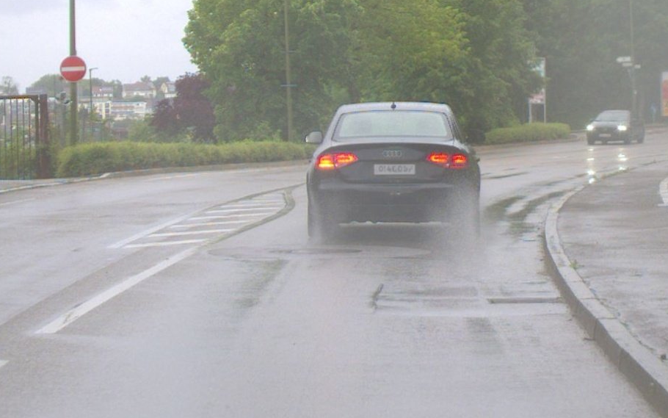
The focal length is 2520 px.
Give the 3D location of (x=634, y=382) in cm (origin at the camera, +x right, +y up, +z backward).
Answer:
(153, -88, -1288)

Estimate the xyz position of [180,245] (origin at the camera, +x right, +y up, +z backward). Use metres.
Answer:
(-1.50, -0.35, -24.42)

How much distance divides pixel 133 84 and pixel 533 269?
1427 inches

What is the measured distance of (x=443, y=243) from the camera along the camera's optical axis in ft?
80.1

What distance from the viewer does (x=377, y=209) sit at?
24.5m

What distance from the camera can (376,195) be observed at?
80.1ft

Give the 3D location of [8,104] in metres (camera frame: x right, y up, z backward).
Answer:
(-7.27, 2.31, -56.04)

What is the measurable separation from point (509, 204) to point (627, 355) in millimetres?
11267

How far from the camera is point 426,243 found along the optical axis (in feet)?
80.0

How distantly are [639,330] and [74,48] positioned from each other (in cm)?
4236

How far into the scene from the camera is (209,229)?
2756 cm

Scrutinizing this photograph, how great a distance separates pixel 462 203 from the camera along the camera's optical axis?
956 inches

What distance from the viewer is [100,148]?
5545cm

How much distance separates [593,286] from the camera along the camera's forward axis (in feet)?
58.2

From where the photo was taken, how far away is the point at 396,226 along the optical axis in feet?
80.6
